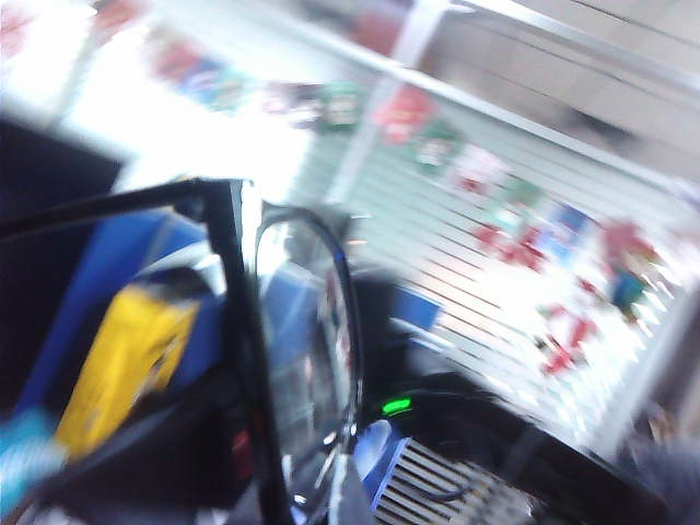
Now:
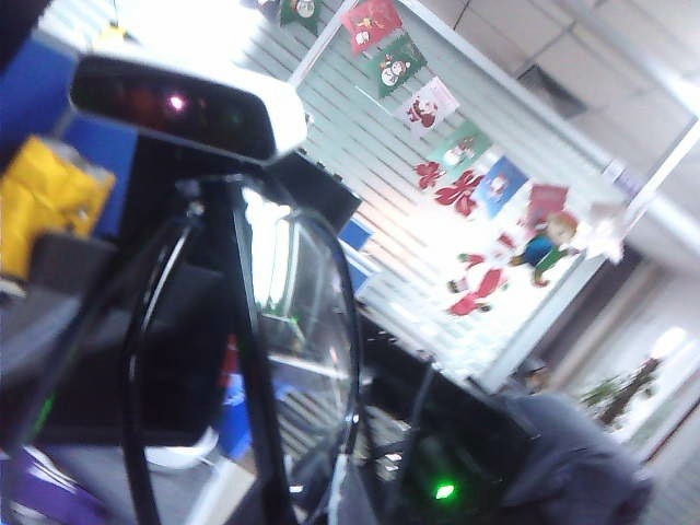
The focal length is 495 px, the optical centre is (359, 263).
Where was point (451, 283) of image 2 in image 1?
[536, 340]
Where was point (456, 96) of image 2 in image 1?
[501, 159]
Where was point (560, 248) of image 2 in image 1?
[648, 284]
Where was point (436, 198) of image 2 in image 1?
[501, 258]
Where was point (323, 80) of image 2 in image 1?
[373, 173]
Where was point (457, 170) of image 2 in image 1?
[517, 226]
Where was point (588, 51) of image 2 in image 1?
[626, 85]
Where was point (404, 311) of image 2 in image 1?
[494, 380]
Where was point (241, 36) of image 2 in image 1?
[295, 153]
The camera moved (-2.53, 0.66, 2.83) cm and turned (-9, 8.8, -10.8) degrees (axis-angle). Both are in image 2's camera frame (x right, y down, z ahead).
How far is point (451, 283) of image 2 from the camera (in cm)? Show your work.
In image 1: (536, 340)
Lens distortion: small
Without the rotation = (536, 340) rotated by (9, -8.8, 10.8) degrees = (443, 284)
Shift in x = 443 - 451 = -8 px, too small to triangulate
Depth by eye ≈ 209.8 cm
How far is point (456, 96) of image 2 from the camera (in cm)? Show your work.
In image 1: (501, 159)
Lens distortion: small
Without the rotation = (501, 159) rotated by (9, -8.8, 10.8) degrees = (450, 102)
Shift in x = 450 - 456 = -6 px, too small to triangulate
Depth by eye ≈ 209.0 cm
